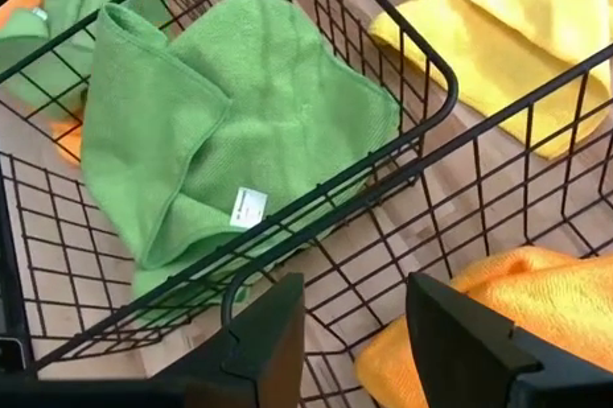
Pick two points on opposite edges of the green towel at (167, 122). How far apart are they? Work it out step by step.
True size: about 21.0 cm
Opposite edges: (83, 175), (318, 30)
Size in the image = sqrt((318 - 83)^2 + (175 - 30)^2) = 276 px
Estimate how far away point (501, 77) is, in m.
0.332
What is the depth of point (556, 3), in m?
0.305
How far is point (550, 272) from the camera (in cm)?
22.8
